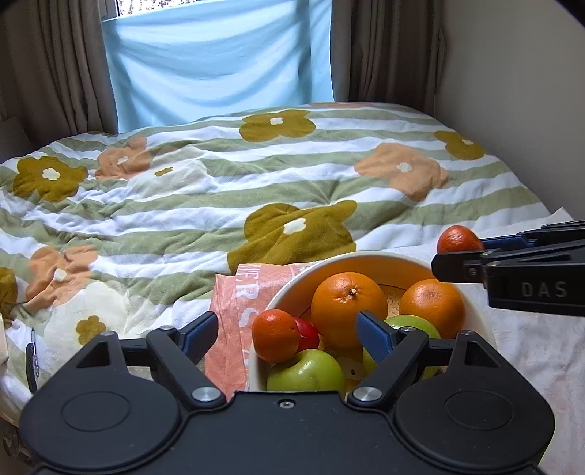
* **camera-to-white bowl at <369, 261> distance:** 9.3in
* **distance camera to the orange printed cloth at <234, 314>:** 9.2in
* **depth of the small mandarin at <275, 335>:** 6.4in
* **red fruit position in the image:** <308, 334>
